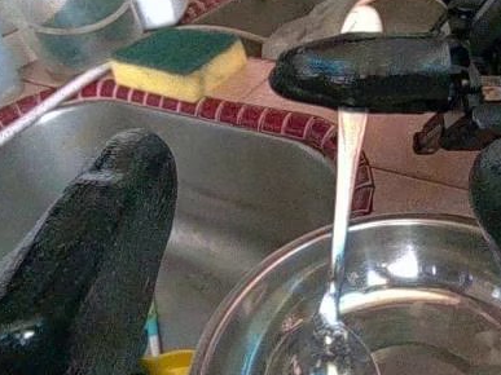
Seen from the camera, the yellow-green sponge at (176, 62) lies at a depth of 40.9 cm.
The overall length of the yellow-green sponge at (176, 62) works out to 10.4 cm.
